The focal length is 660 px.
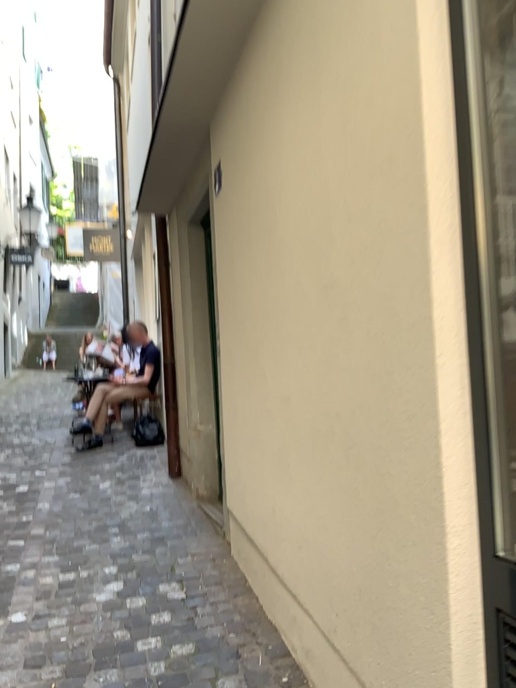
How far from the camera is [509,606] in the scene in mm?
1276

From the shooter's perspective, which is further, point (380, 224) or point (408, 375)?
point (380, 224)

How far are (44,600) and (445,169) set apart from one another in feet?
8.76

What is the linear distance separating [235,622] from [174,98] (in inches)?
103

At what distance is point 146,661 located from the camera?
8.13 feet

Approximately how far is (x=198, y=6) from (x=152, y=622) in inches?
101

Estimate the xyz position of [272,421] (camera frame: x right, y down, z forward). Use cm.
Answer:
(6, 32, 268)

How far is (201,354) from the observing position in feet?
15.7

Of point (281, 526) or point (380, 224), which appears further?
point (281, 526)

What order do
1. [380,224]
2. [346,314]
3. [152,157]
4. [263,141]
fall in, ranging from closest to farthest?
[380,224]
[346,314]
[263,141]
[152,157]

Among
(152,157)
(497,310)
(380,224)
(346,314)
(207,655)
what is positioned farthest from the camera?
(152,157)

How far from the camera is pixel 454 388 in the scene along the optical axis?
4.55 ft

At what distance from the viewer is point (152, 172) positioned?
4616 millimetres

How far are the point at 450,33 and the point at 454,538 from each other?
1.08 meters

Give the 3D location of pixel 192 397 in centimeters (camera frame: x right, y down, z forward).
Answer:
(-49, 40, 493)

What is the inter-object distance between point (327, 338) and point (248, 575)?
160 cm

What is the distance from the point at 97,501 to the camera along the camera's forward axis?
15.6 ft

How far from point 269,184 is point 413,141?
3.98 feet

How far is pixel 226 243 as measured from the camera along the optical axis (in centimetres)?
342

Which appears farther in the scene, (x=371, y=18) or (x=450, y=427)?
(x=371, y=18)

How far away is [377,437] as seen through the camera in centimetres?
169

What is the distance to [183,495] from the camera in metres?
4.88

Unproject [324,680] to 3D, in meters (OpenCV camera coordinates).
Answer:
(0.22, 1.09, 2.12)
